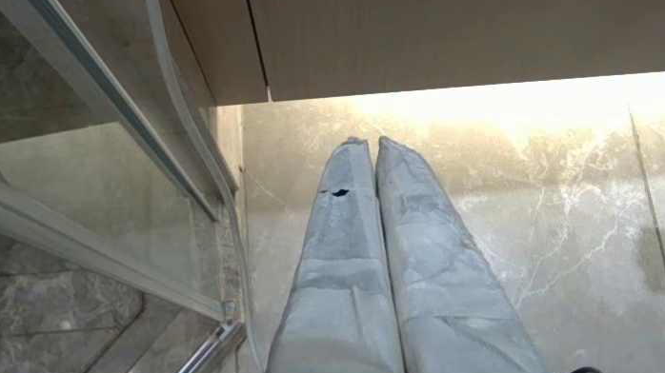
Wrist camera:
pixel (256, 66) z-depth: 24 inches
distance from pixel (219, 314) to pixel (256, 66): 13 inches
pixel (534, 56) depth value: 26 inches
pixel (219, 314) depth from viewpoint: 30 inches
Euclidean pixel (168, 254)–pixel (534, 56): 17 inches
